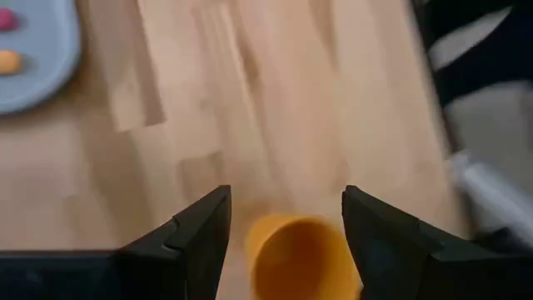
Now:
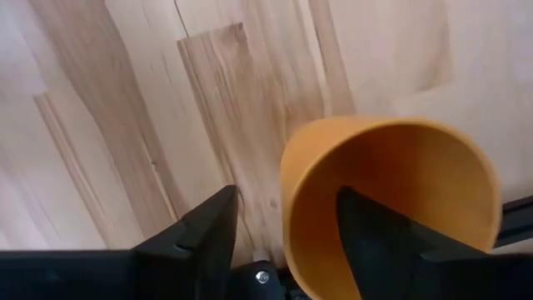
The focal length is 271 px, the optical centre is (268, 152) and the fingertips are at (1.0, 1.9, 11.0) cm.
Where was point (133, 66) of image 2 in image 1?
[146, 174]
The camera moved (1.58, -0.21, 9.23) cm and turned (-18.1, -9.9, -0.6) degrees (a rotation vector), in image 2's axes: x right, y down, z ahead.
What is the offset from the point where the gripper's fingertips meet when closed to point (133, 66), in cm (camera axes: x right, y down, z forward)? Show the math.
Match in image 1: (146, 174)
Lens distortion: small
Without the rotation = (146, 174) rotated by (18.1, 9.9, 0.6) degrees = (197, 87)
Shift in x = 197 - 133 = 64 px
Pixels from centre = 197 - 268 = -71 px
Depth = (focal length * move right - pixels from centre * move ahead) / shift = (271 * 1.58 - (-71) * 9.23) / 64 = (428.18 - (-655.33)) / 64 = 1083.51 / 64 = 16.9 cm
Right of the camera = (x - centre x) * depth / focal length = (133 - 268) * 16.9 / 271 = -8.4 cm
Down from the camera = (y - centre y) * depth / focal length = (66 - 152) * 16.9 / 271 = -5.4 cm
Offset = (right, down, depth) - fingertips = (-8.4, -5.4, 16.9) - (1.0, 1.9, 11.0) = (-9.4, -7.3, 5.9) cm
Between the fingers? no
